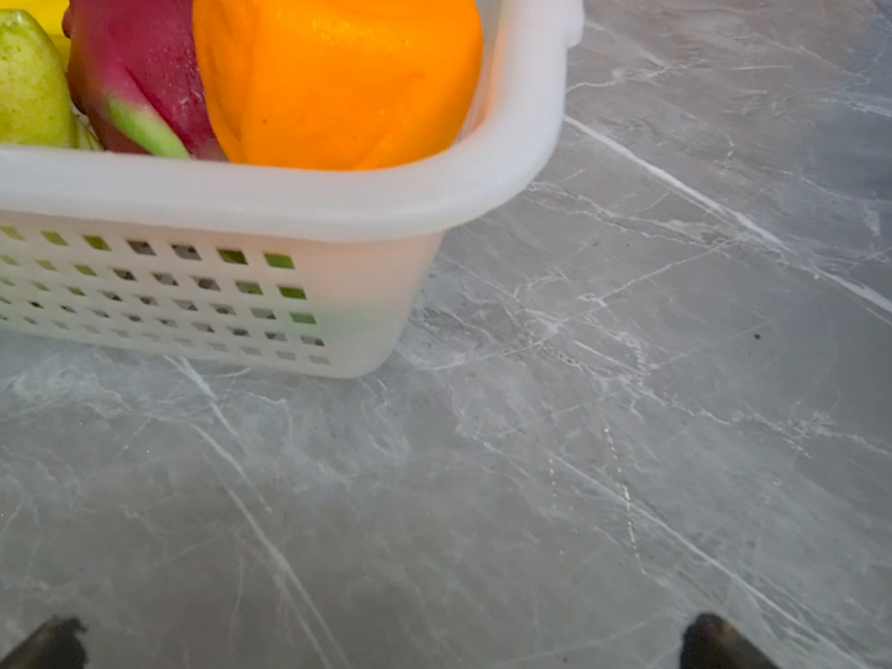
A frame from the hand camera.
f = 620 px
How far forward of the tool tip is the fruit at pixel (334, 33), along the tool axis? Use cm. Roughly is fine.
Looks like 8 cm.
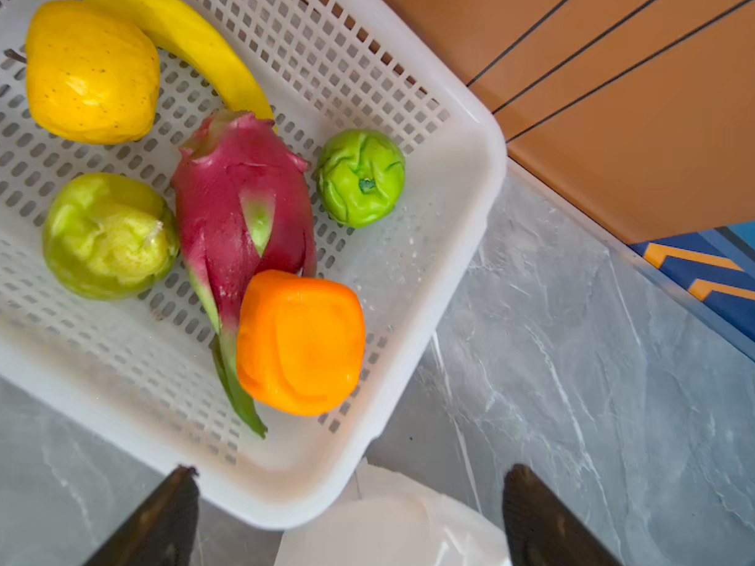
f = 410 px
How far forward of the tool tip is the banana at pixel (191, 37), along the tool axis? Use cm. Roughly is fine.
Looks like 26 cm.
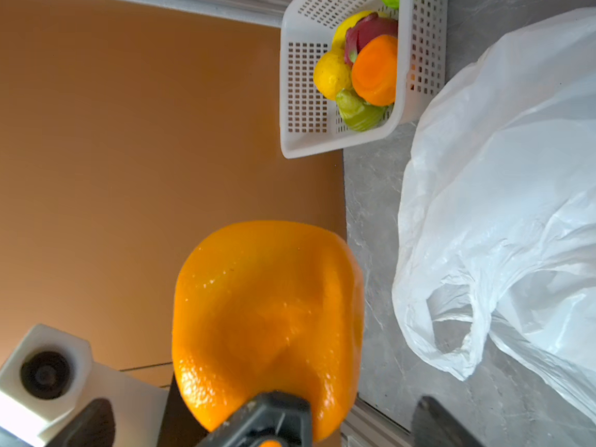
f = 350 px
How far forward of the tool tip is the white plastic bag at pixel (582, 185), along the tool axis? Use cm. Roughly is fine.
Looks like 12 cm.
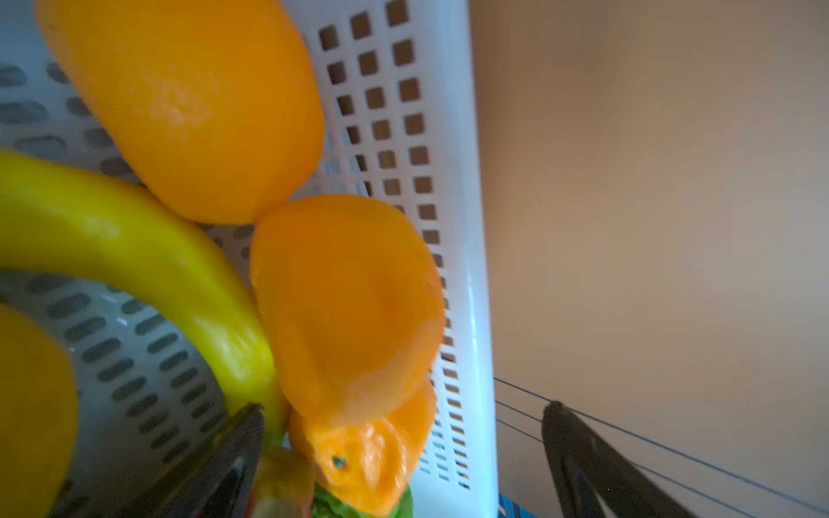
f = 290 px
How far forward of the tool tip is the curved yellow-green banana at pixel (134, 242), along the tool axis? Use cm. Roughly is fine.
Looks like 2 cm.
